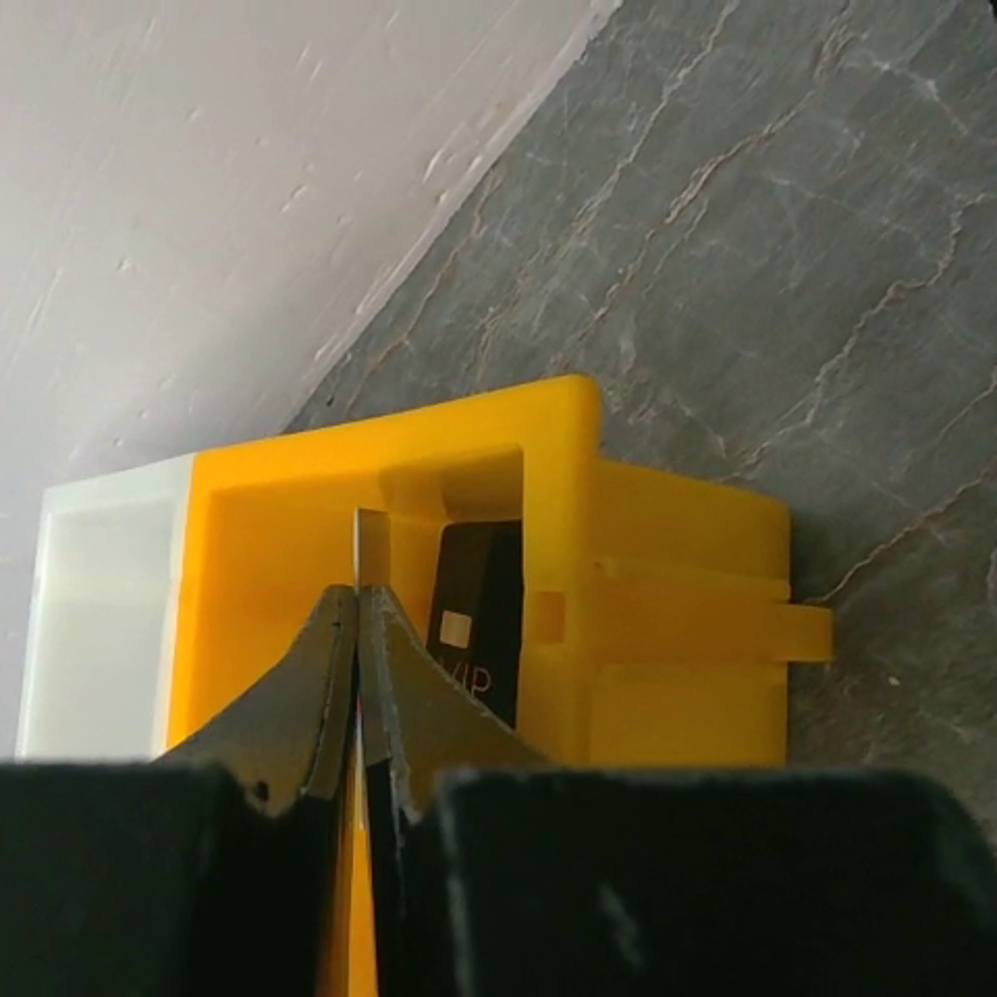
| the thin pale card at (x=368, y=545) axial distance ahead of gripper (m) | 0.012 |
